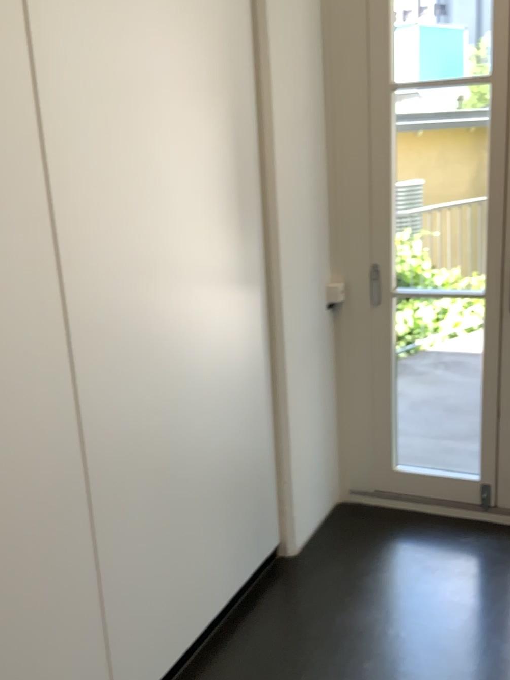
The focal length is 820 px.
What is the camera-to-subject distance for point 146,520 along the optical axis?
7.53 ft

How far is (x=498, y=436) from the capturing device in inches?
128

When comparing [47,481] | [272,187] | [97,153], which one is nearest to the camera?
[47,481]

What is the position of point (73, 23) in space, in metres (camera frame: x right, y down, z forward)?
(-0.41, -0.72, 1.91)

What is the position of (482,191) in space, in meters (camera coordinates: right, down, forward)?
(0.84, -0.55, 3.05)

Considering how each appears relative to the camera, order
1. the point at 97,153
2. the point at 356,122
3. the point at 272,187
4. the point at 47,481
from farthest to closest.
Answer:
the point at 356,122
the point at 272,187
the point at 97,153
the point at 47,481

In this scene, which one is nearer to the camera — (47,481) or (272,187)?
(47,481)

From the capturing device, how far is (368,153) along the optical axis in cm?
326

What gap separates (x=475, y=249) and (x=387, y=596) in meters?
1.34

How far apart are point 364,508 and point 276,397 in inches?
32.3

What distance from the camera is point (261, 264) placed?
2.90 meters

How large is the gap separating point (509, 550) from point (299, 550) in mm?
818

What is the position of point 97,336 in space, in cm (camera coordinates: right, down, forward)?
(-39, -1, 204)

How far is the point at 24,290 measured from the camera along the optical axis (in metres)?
1.79

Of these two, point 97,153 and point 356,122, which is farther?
point 356,122

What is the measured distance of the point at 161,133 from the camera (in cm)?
228

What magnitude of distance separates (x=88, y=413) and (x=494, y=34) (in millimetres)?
1983

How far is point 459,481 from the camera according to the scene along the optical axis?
3.44 metres

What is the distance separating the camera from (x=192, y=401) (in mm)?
2511

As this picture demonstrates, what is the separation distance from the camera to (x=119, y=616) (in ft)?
7.18

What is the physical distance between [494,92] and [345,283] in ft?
2.97

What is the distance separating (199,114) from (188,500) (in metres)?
1.16
